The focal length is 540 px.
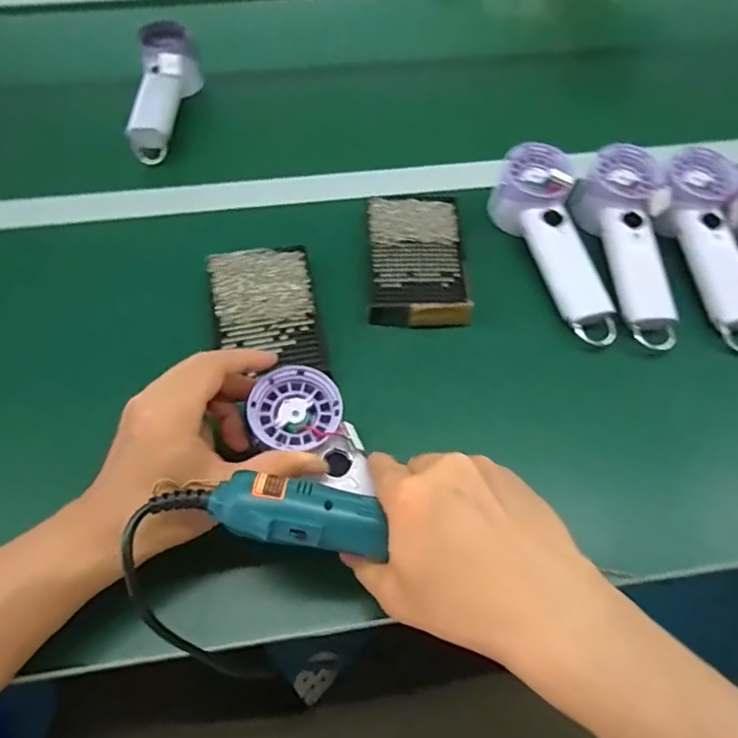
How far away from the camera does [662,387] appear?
52.1 centimetres

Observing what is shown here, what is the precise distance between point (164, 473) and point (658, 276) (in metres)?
0.428

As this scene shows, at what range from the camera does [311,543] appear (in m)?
0.293

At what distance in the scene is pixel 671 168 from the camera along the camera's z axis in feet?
1.704

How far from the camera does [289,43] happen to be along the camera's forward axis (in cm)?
104.6

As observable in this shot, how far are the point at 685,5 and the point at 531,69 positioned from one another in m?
0.296

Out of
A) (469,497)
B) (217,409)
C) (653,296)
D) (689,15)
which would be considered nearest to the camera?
(469,497)

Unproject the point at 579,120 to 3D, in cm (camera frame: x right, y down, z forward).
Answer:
(46.6, -55.2, 120.8)

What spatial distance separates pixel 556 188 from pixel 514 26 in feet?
2.608

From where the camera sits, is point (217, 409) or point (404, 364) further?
point (404, 364)

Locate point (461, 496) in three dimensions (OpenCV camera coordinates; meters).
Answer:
(0.045, 0.062, 0.265)

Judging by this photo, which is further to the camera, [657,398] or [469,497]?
[657,398]

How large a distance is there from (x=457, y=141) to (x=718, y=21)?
21.09 inches

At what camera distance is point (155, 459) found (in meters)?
0.303

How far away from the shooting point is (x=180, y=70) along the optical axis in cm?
60.3

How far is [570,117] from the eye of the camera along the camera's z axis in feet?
3.951

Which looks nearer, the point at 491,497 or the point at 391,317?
the point at 491,497

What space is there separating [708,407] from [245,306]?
43.1 centimetres

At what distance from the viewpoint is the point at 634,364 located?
52.9 cm

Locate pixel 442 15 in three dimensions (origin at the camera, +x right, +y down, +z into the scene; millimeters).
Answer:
(141, -677, 1043)

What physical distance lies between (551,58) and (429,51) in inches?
10.22

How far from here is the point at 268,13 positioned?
98.7 cm

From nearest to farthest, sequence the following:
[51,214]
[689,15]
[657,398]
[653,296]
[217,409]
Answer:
[217,409], [653,296], [657,398], [51,214], [689,15]
